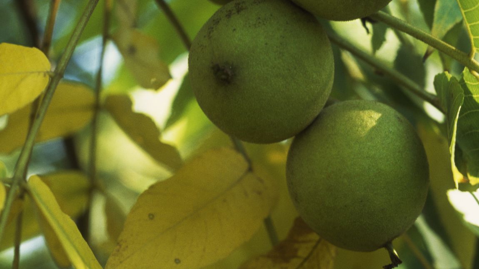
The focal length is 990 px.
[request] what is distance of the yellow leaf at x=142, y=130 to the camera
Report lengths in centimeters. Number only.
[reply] 43.1
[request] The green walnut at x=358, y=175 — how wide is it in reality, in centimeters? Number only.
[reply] 4.9
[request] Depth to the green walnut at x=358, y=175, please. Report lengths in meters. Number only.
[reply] 0.338
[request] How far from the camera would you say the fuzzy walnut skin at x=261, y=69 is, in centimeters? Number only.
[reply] 32.7
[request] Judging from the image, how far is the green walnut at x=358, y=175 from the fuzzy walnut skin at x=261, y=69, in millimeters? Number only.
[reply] 50
